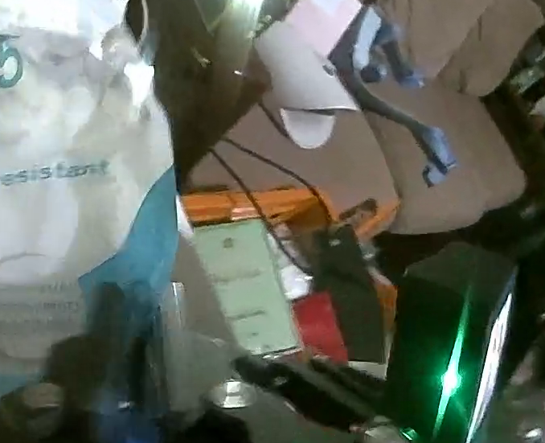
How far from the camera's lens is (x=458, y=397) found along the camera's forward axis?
120 mm

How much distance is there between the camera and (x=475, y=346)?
12.4 centimetres

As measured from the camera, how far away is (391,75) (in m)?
1.281

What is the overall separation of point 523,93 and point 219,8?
2223mm

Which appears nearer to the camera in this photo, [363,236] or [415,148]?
[363,236]

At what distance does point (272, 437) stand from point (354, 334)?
47.0cm

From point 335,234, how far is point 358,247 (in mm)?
30

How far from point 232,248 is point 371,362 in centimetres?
21.0

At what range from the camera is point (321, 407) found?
0.218 meters

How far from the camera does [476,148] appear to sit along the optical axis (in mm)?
1661

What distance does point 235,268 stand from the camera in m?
0.429

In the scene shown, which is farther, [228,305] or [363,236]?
[363,236]

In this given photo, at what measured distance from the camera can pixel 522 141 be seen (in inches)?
82.82

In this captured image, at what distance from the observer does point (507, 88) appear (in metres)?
2.112

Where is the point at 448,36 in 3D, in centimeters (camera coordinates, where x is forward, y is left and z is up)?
(147.4, -60.0, 56.7)

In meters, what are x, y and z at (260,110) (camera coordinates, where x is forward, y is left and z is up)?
(0.802, 0.017, 0.180)

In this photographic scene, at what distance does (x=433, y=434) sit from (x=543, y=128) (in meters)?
2.613

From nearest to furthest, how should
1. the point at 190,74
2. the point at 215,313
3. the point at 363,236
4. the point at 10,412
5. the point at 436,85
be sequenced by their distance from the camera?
the point at 10,412 < the point at 215,313 < the point at 190,74 < the point at 363,236 < the point at 436,85

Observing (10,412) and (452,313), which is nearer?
(10,412)

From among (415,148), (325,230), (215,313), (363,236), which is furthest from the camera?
(415,148)

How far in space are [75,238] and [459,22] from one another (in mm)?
1633

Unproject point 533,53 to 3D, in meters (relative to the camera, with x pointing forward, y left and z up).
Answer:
(2.346, -1.482, 0.835)

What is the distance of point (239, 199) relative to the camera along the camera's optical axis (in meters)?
0.478
